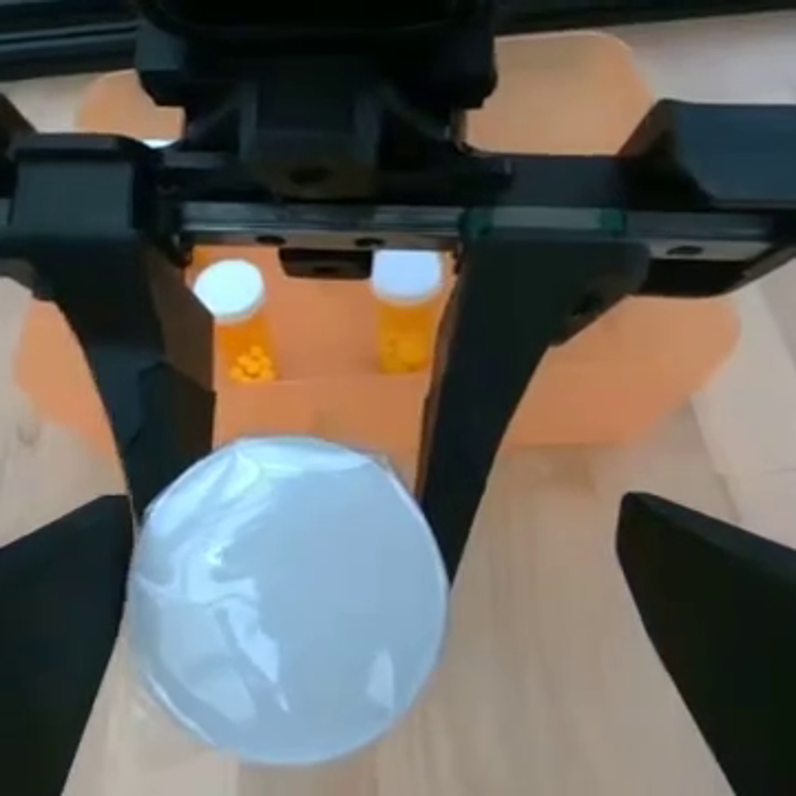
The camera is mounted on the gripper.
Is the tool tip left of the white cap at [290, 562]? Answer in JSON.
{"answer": false}
